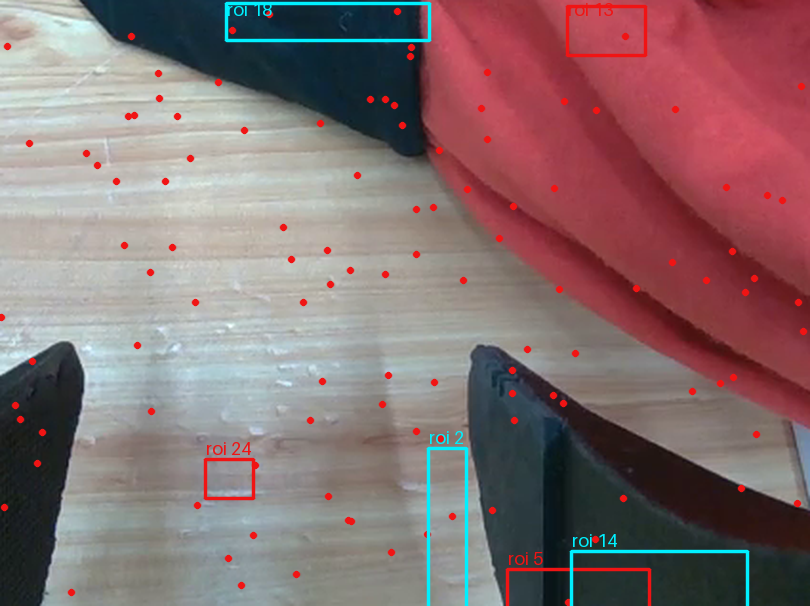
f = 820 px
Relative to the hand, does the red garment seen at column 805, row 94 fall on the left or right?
right
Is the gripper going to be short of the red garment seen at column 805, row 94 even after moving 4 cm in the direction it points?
yes
